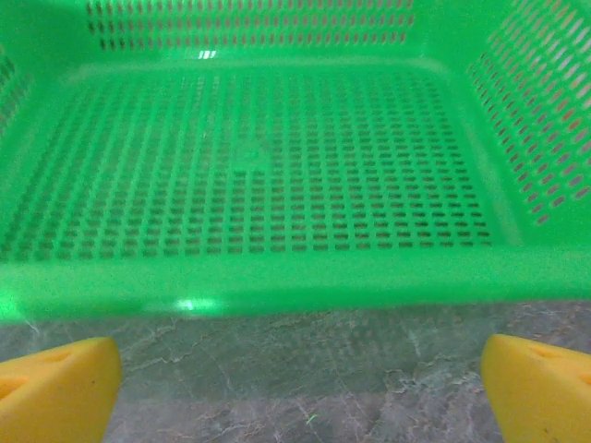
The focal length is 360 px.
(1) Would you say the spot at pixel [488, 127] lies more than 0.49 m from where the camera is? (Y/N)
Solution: N
